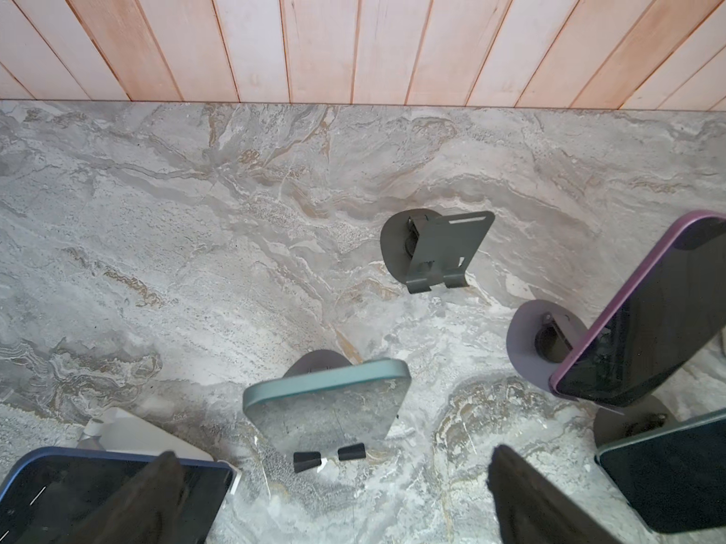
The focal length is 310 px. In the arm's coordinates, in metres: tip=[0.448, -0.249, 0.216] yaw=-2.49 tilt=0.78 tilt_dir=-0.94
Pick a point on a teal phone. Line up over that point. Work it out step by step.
Teal phone: pixel (326, 409)
Where the gripper would land: (327, 436)
Error right in the picture ~ 0.000 m
Error up in the picture ~ 0.014 m
Picture right, in the arm's axes = (cos(yaw), sin(yaw)) = (cos(-2.49), sin(-2.49)) = (-0.795, -0.606)
Picture up, in the arm's axes = (-sin(yaw), cos(yaw)) = (0.606, -0.795)
Move = error right * picture right + error up * picture up = 0.000 * (-0.795, -0.606) + 0.014 * (0.606, -0.795) = (0.008, -0.011) m
Goal = tip + move = (0.448, -0.249) + (0.008, -0.011) = (0.456, -0.260) m
Distance to move = sqrt(0.008**2 + (-0.011)**2) = 0.014 m
Lined up to begin with (within 0.02 m)? 0.014 < 0.02, so yes
